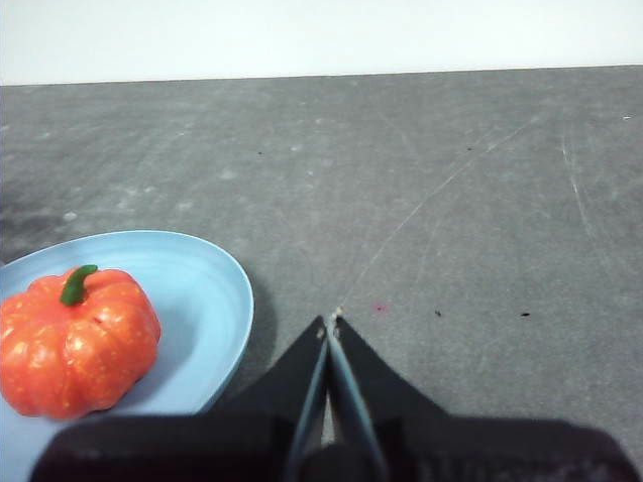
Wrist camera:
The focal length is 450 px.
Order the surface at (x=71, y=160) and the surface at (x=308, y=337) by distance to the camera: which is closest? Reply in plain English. The closer one is the surface at (x=308, y=337).
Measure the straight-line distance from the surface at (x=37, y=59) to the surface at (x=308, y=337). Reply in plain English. 878mm or so.
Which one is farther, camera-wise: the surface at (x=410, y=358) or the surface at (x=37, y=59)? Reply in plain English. It would be the surface at (x=37, y=59).
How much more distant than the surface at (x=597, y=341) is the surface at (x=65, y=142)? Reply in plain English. Estimated 300mm.
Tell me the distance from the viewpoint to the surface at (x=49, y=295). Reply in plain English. Maybe 236mm.
